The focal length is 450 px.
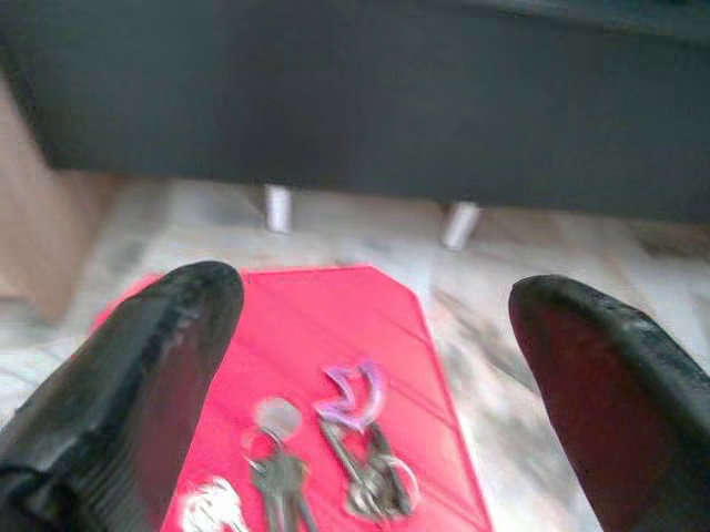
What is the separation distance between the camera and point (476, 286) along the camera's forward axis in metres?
0.949

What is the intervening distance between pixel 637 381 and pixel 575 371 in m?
0.015

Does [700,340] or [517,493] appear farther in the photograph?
[700,340]

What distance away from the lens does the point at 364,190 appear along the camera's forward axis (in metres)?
0.794

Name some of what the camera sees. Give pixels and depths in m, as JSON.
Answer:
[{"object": "keys", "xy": [371, 486], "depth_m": 0.286}]

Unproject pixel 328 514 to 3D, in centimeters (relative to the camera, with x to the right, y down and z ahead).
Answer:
(-1.5, 15.9, 27.7)

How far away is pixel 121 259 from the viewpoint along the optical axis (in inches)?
34.29

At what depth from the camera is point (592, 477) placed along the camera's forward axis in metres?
0.075

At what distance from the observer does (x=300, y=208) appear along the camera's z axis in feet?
3.308

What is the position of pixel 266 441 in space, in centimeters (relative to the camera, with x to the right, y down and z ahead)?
(-5.8, 12.2, 29.8)

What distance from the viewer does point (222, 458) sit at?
0.289 meters

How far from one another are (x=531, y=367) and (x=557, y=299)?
0.019m

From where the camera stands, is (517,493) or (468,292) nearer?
(517,493)

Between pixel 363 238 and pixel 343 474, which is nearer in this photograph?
pixel 343 474

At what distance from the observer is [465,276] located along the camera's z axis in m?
0.960

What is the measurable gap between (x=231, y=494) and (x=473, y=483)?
15.9 centimetres

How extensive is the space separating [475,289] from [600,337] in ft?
2.953

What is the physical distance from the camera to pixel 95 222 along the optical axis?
2.870 feet
